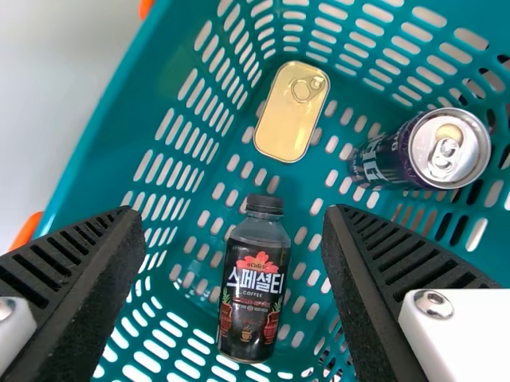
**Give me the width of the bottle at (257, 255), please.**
6.1 cm

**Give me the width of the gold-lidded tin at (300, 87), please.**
5.4 cm

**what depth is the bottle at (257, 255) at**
Approximately 29.3 cm.

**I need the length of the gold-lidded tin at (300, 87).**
Estimated 10.0 cm.

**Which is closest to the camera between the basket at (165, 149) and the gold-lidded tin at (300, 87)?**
The basket is closest.

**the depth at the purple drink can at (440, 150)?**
Depth: 20.8 cm.

